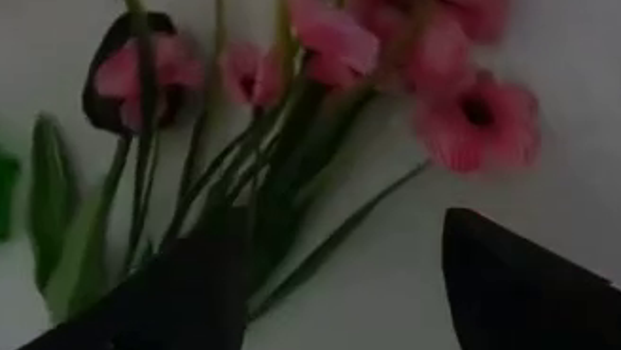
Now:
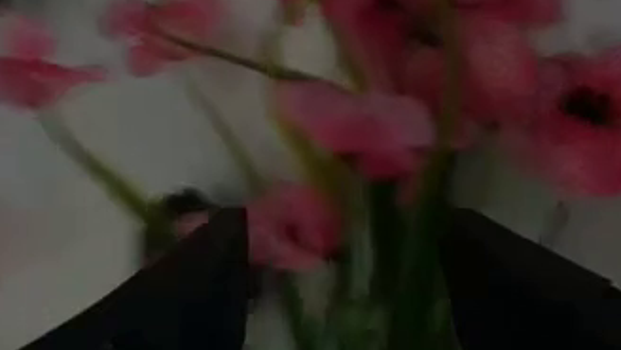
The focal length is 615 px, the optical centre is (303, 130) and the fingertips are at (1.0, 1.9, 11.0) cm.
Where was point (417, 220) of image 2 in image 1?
[329, 121]
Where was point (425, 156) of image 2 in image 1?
[358, 80]
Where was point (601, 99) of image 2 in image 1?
[486, 110]
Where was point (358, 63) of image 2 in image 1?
out of view
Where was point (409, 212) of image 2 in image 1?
[325, 112]
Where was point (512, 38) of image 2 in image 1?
[457, 38]
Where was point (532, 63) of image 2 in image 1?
[460, 62]
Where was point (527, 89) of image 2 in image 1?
[446, 76]
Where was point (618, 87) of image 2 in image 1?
[500, 109]
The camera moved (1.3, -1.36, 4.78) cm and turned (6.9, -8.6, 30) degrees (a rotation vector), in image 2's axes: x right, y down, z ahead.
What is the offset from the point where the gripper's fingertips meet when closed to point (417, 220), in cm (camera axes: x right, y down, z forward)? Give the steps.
In image 1: (329, 121)
Lens distortion: small
With the camera's turn undone = (329, 121) rotated by (-6.9, 8.6, -30) degrees = (430, 156)
Shift in y = 156 - 220 = -64 px
Pixels from centre = 156 - 130 = 26 px
Depth = (focal length · move down - pixels from centre · move ahead) / shift = (615 · (-1.36) - 26 · 4.78) / (-64) = (-836.4 - 124.28) / (-64) = -960.68 / (-64) = 15.0 cm
Right of the camera = (x - centre x) · depth / focal length = (417 - 303) · 15.0 / 615 = 2.8 cm
Down from the camera = (y - centre y) · depth / focal length = (220 - 130) · 15.0 / 615 = 2.2 cm
Offset = (right, down, depth) - fingertips = (2.8, 2.2, 15.0) - (1.0, 1.9, 11.0) = (1.8, 0.3, 4.0) cm
Between the fingers? no
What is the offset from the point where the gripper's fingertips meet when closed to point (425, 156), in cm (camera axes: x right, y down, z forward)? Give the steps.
In image 1: (358, 80)
Lens distortion: small
With the camera's turn undone = (358, 80) rotated by (-6.9, 8.6, -30) degrees = (434, 106)
Shift in y = 106 - 156 = -50 px
Pixels from centre = 106 - 130 = -24 px
Depth = (focal length · move down - pixels from centre · move ahead) / shift = (615 · (-1.36) - (-24) · 4.78) / (-50) = (-836.4 - (-114.72)) / (-50) = -721.68 / (-50) = 14.4 cm
Right of the camera = (x - centre x) · depth / focal length = (425 - 303) · 14.4 / 615 = 2.9 cm
Down from the camera = (y - centre y) · depth / focal length = (156 - 130) · 14.4 / 615 = 0.6 cm
Offset = (right, down, depth) - fingertips = (2.9, 0.6, 14.4) - (1.0, 1.9, 11.0) = (1.9, -1.3, 3.4) cm
Between the fingers? no
